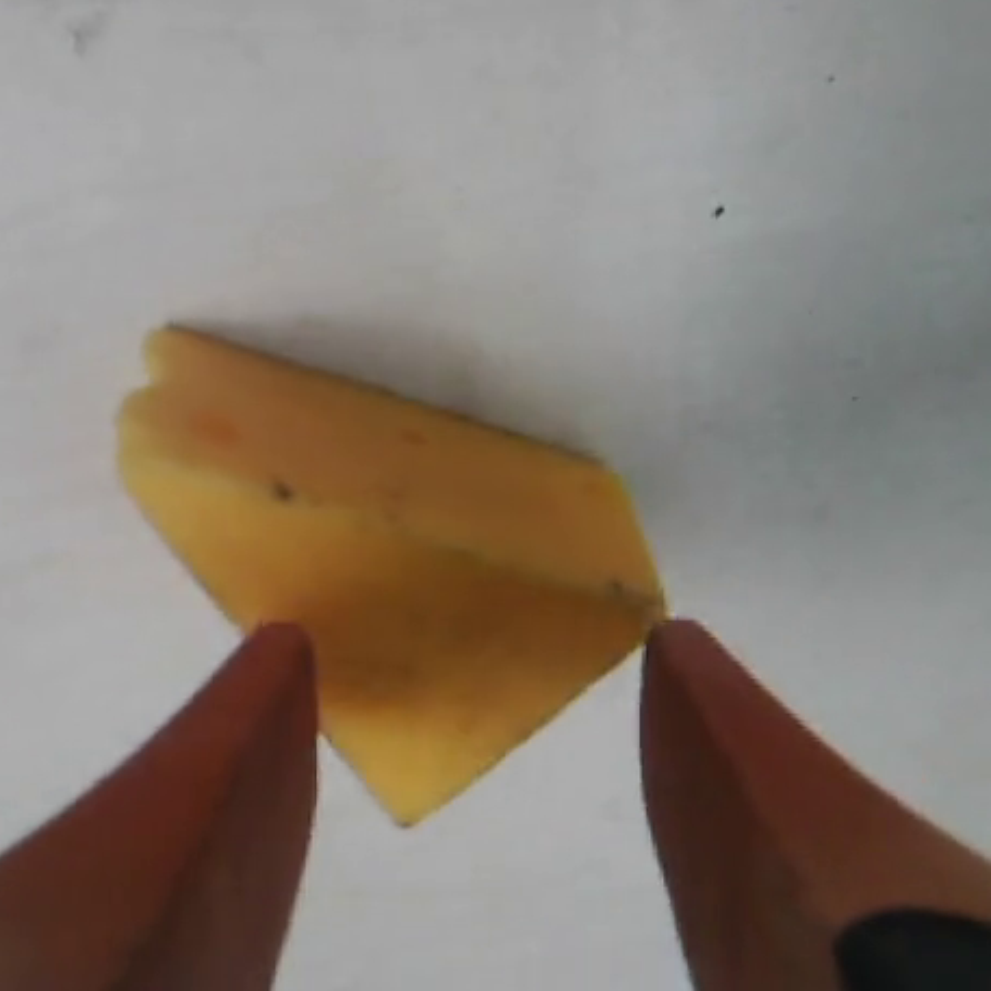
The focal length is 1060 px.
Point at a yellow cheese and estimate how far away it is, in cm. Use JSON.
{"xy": [462, 567], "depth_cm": 12.4}
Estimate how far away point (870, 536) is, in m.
0.177
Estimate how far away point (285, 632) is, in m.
0.112
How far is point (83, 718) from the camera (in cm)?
16.9
